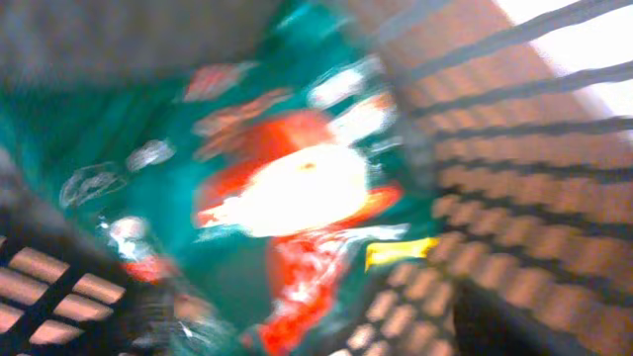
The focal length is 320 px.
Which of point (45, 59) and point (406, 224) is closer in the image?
point (45, 59)

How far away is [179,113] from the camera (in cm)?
24.4

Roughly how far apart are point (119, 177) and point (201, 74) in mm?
98

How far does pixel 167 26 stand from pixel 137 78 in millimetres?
44

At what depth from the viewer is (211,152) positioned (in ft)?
0.828

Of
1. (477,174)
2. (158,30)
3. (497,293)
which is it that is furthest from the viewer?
(477,174)

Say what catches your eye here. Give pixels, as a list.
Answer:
- teal packet [296,188]

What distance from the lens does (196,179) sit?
0.250m

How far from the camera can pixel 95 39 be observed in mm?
219

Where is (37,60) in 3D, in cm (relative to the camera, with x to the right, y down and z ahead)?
(-18.3, -7.7, 21.0)

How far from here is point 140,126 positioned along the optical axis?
0.776ft

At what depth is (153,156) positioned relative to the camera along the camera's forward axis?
24.1 centimetres

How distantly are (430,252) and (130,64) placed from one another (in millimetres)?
274

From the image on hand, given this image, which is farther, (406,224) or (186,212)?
(406,224)

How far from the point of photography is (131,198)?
0.783 ft

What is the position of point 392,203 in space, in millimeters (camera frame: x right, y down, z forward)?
(72, 24, 295)

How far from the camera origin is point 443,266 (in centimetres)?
25.1

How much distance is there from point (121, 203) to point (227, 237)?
82 mm
